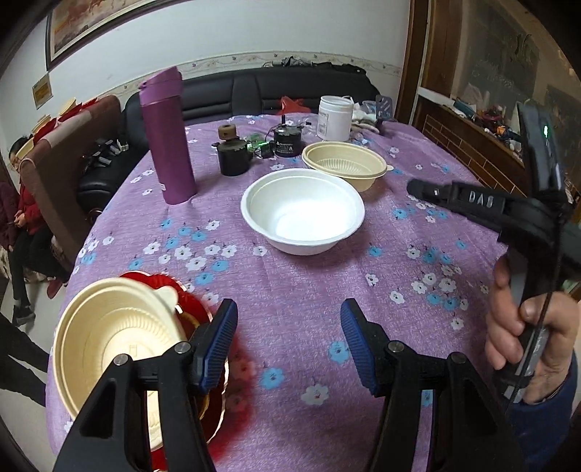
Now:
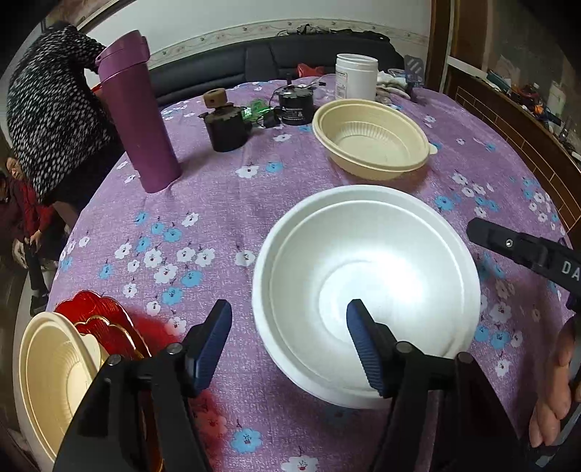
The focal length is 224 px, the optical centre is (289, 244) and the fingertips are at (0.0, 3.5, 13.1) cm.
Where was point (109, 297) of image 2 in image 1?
[159, 275]
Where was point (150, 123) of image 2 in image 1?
[179, 146]
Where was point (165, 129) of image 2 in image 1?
[188, 153]
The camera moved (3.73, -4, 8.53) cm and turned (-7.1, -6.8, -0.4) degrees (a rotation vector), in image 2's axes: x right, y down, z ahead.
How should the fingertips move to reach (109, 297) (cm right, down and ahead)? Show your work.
Match in image 1: (159, 275)
Lens distortion: too large to triangulate
Depth by eye ~ 13.3 cm
Right of the camera ~ -14.6 cm
Down from the camera ~ 4.3 cm
From the fingertips = (right, down, depth) - fingertips = (-14.6, 4.3, 13.3) - (0.0, 3.5, 13.1) = (-14.6, 0.8, 0.2) cm
Between the fingers? no
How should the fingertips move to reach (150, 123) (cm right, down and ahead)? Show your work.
Match in image 1: (179, 146)
Lens distortion: too large to triangulate
Depth by eye ~ 20.5 cm
Right of the camera ~ -17.1 cm
Down from the camera ~ -14.9 cm
From the fingertips = (right, down, depth) - fingertips = (-17.1, -14.9, 20.5) - (0.0, 3.5, 13.1) = (-17.1, -18.4, 7.4) cm
Between the fingers? no
